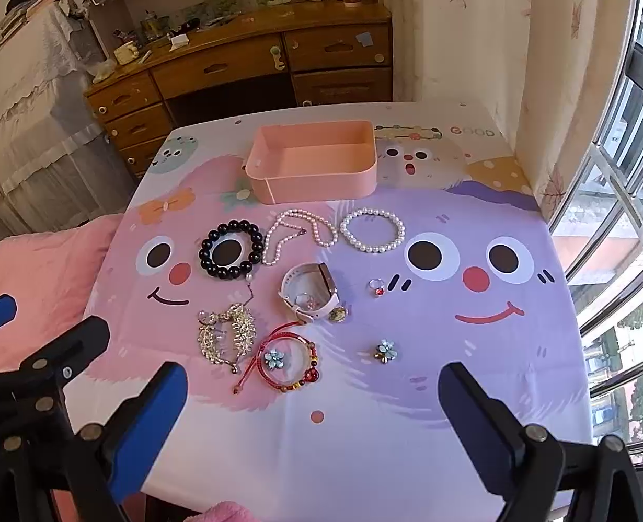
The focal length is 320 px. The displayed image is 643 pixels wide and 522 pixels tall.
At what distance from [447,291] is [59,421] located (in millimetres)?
342

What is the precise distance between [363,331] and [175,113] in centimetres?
115.0

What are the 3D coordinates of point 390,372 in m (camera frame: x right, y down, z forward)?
(0.067, 0.107, 0.290)

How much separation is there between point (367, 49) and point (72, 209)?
5.085 ft

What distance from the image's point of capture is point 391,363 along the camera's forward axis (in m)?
0.295

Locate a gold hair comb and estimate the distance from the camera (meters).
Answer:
(225, 332), 0.335 meters

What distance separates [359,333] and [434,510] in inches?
7.68

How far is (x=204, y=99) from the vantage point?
3.406 ft

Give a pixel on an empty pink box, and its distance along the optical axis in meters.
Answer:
(313, 164), 0.465 meters

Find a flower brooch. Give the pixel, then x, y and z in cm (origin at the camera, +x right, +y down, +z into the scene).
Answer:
(385, 351), at (6.1, 8.5, 29.1)

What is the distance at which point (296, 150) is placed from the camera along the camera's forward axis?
489 mm

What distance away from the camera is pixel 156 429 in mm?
81

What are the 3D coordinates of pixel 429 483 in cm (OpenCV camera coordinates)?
(9.9, 19.9, 22.5)

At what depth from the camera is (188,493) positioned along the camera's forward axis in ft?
0.786

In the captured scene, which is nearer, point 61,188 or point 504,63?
point 504,63

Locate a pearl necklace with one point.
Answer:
(296, 232)

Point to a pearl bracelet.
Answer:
(371, 229)

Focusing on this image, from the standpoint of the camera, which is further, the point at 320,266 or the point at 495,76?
the point at 495,76

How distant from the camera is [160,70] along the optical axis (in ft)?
2.868

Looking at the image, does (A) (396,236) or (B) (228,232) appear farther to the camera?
(B) (228,232)

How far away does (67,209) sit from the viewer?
1.267 meters

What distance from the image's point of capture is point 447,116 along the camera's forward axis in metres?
0.508

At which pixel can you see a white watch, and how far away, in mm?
[309,293], 349 mm
